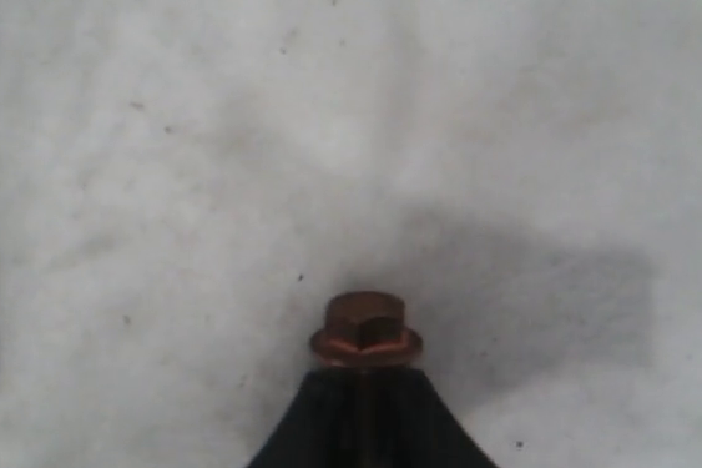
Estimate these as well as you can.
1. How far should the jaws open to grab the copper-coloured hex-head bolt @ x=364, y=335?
1.6 cm.
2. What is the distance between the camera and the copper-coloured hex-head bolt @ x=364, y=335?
10.8 cm.
